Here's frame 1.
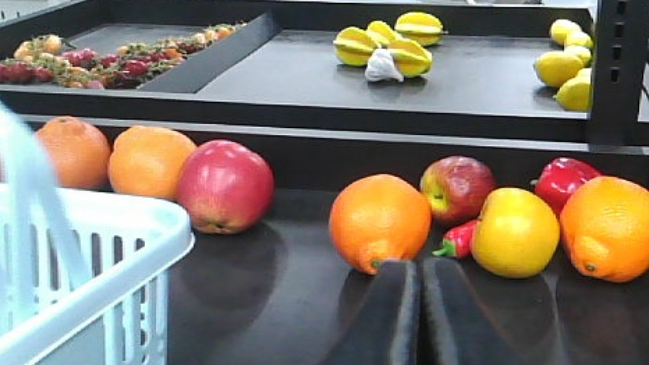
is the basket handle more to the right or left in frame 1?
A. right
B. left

B

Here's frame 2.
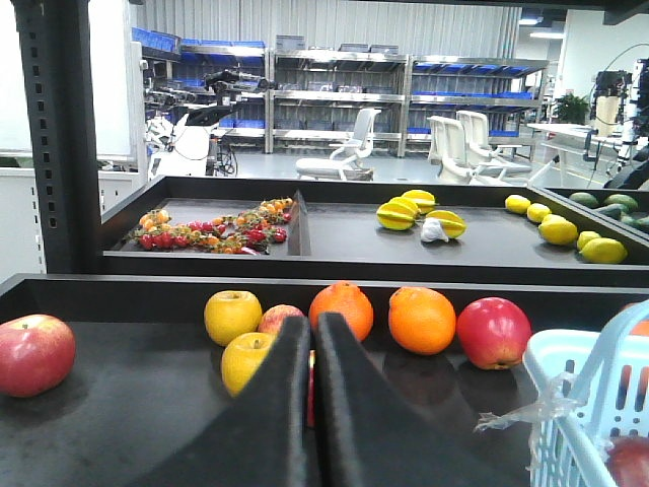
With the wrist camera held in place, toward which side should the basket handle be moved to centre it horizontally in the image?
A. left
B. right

A

